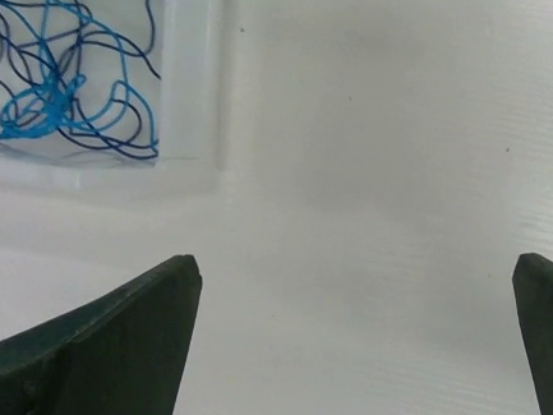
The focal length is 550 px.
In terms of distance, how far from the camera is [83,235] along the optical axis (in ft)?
1.178

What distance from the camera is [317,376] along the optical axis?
0.324 metres

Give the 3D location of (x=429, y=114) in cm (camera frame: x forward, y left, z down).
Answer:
(28.1, -8.1, -4.9)

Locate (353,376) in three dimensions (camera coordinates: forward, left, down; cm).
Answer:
(31.7, -4.5, 9.7)

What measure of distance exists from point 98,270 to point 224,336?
88 mm

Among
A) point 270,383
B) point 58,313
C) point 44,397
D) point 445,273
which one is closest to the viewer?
point 44,397

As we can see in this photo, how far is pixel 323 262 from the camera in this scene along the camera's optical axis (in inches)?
12.30

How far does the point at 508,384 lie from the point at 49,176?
0.837 ft

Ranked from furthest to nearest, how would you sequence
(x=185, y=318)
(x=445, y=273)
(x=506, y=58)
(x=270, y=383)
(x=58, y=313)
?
(x=58, y=313) > (x=270, y=383) > (x=445, y=273) > (x=506, y=58) > (x=185, y=318)

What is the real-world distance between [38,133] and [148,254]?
0.093 meters

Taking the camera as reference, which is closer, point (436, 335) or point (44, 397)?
point (44, 397)

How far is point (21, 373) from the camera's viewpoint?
0.080 m

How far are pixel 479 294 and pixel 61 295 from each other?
0.256 m

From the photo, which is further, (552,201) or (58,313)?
(58,313)

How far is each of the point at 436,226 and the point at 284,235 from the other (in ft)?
0.281

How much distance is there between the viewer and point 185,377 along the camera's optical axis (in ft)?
1.154

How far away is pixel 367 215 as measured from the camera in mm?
300

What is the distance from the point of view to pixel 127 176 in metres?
0.273

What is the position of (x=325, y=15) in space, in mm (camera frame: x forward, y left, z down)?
(291, -26, -102)

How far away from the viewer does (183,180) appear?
288mm

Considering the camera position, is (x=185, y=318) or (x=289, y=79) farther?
(x=289, y=79)

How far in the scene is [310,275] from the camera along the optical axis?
1.036ft

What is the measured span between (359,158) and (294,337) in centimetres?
11.1
